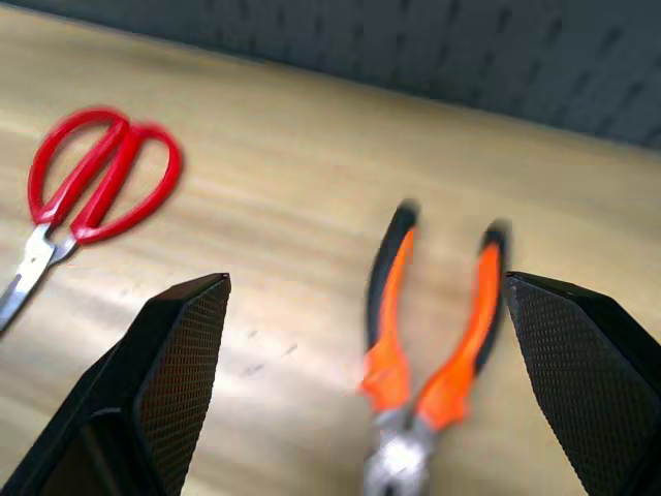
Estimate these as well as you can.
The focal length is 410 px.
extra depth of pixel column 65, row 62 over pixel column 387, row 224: 70 mm
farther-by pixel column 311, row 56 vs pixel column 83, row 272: 41 mm
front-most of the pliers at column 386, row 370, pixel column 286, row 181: the pliers at column 386, row 370
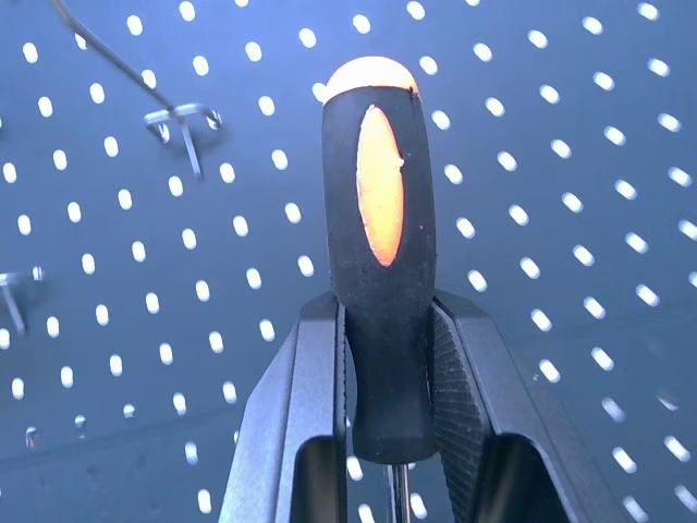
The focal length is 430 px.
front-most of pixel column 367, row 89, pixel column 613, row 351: pixel column 367, row 89
